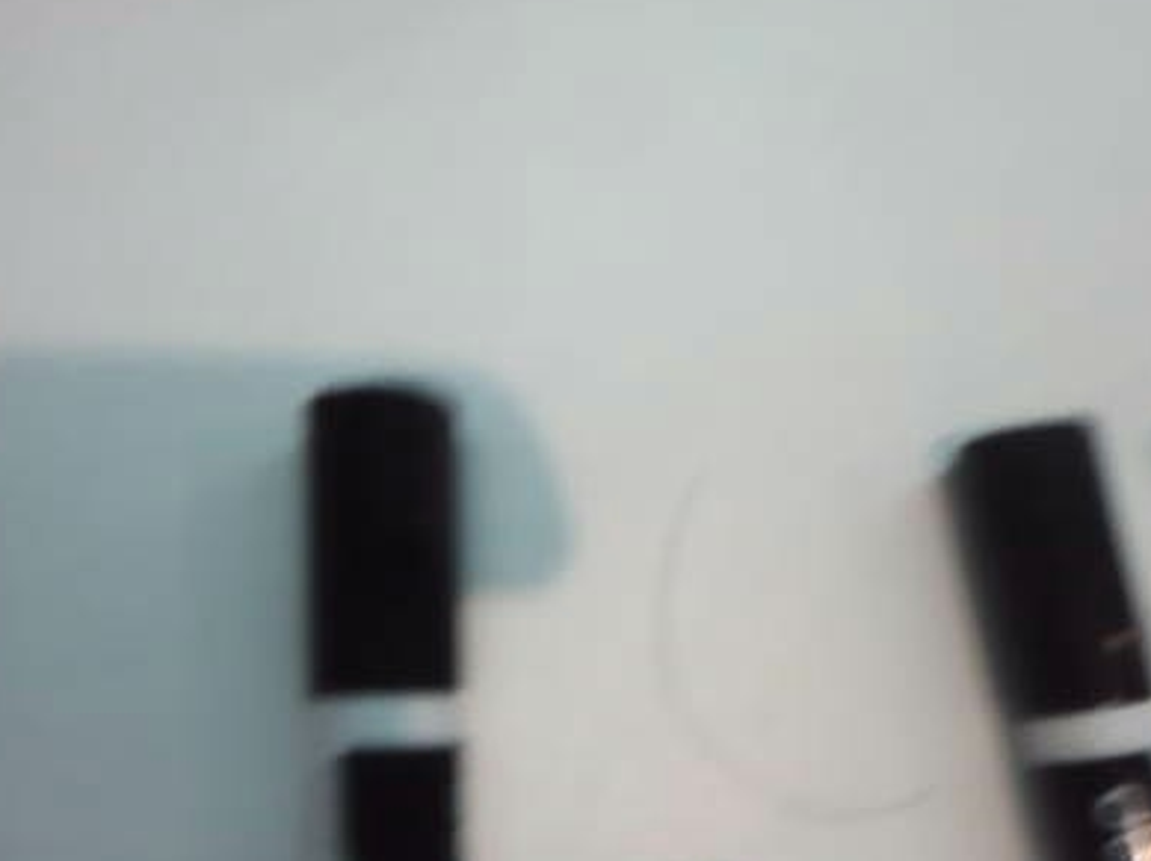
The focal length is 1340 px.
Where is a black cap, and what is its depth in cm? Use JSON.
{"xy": [1028, 486], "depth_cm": 14.0}
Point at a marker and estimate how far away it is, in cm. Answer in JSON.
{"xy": [1054, 599], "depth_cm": 13.9}
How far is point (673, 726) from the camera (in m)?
0.14
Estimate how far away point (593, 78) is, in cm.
15.4
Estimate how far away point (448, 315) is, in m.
0.15
